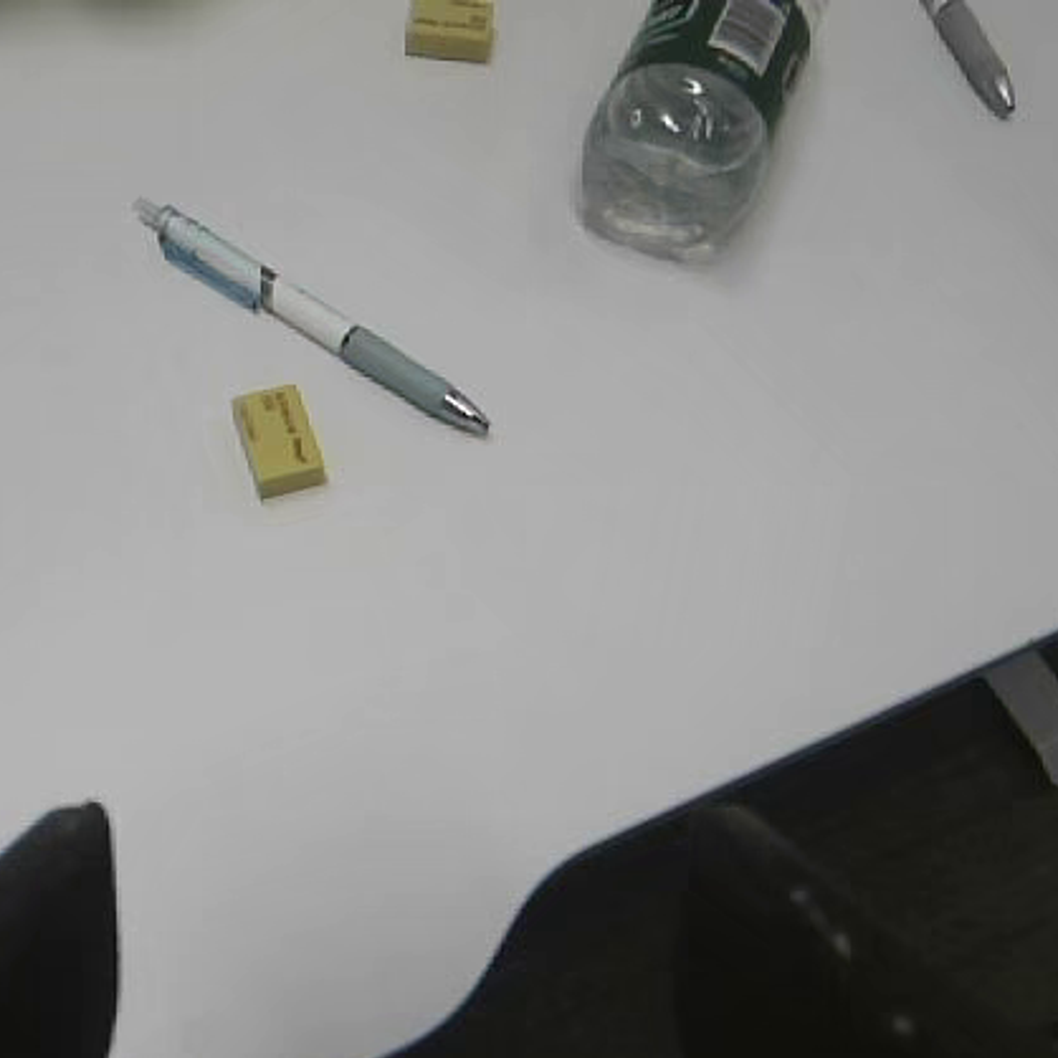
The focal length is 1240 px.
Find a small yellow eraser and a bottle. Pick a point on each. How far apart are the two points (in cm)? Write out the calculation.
Small yellow eraser: at (272, 418), depth: about 38.3 cm
Bottle: at (682, 127), depth: about 39.5 cm
Offset across the image: about 15.9 cm
Depth offset = 39.5 - 38.3 = 1.2 cm
Distance = sqrt(offset across the image^2 + depth offset^2) = sqrt(15.9^2 + 1.2^2) = 15.9 cm
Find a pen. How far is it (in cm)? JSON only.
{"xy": [239, 277], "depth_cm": 41.4}
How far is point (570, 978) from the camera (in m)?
1.064
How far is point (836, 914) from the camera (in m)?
0.096
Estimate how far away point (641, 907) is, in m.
1.094
